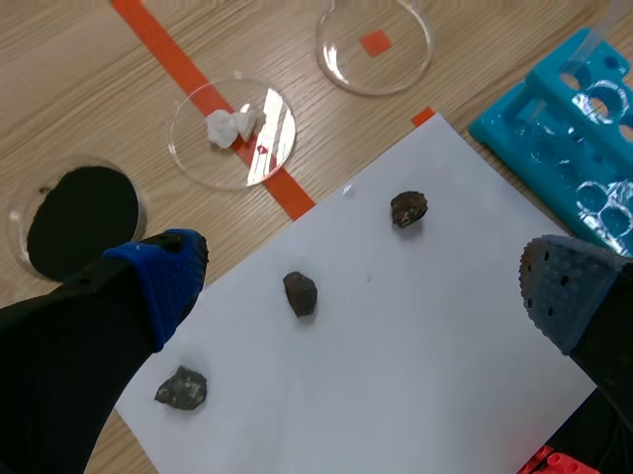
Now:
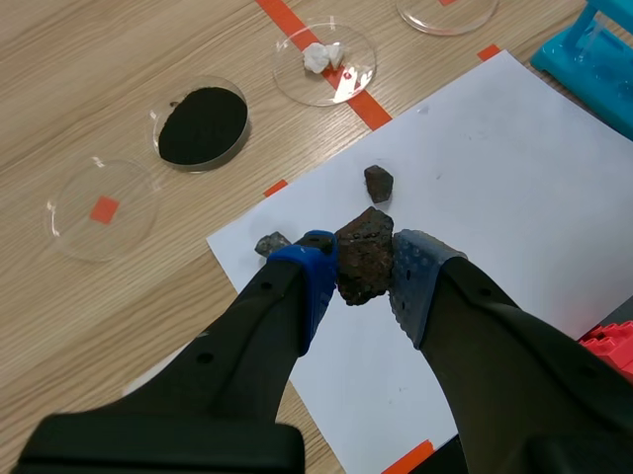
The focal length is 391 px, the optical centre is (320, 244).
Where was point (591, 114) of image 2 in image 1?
[533, 194]
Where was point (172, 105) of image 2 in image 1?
[42, 191]
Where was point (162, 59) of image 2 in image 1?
[25, 126]
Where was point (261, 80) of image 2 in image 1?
[156, 155]
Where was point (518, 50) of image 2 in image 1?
[455, 116]
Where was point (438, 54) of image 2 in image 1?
[367, 120]
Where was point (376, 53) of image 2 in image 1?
[295, 119]
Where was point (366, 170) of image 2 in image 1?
[285, 280]
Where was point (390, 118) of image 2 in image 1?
[313, 203]
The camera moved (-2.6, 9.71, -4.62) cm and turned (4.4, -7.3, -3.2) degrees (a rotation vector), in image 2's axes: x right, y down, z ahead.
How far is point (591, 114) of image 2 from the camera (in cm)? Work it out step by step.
In image 1: (533, 194)
Lens distortion: small
Without the rotation = (533, 194) rotated by (-4.4, 7.3, 3.2) degrees = (603, 236)
Disparity in y = 236 − 114 = 122 px
Pixels from centre = 236 − 244 = -8 px
Depth = (focal length × move down − pixels from centre × move ahead) ÷ disparity = (391 × 9.71 − (-8) × (-4.62)) ÷ 122 = (3796.61 − 36.96) ÷ 122 = 3759.65 ÷ 122 = 30.8 cm
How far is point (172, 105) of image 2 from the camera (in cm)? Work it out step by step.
In image 1: (42, 191)
Lens distortion: small
Without the rotation = (42, 191) rotated by (-4.4, 7.3, 3.2) degrees = (115, 211)
Disparity in y = 211 − 105 = 106 px
Pixels from centre = 211 − 244 = -33 px
Depth = (focal length × move down − pixels from centre × move ahead) ÷ disparity = (391 × 9.71 − (-33) × (-4.62)) ÷ 106 = (3796.61 − 152.46) ÷ 106 = 3644.15 ÷ 106 = 34.4 cm
